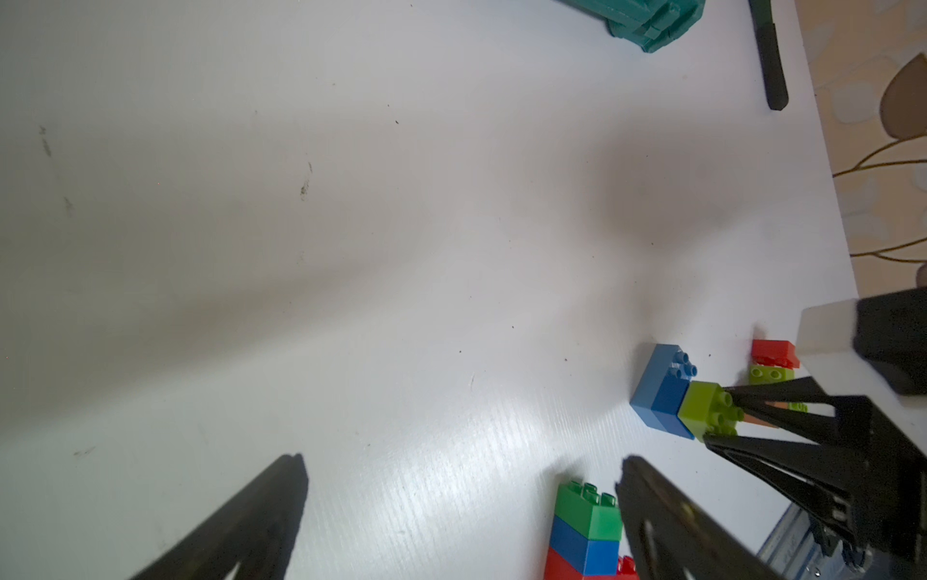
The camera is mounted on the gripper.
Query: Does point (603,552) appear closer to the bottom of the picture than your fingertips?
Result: yes
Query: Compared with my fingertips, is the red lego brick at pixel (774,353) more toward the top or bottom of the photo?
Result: top
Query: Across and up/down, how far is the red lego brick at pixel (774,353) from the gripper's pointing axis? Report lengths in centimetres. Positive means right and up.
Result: 34.2, -13.1
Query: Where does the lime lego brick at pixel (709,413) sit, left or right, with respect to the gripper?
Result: right
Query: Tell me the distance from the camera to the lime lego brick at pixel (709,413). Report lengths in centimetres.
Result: 23.5
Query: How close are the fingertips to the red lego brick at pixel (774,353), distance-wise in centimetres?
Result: 42.8
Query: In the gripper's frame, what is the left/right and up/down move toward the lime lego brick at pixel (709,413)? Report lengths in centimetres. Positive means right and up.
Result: 18.0, -9.4
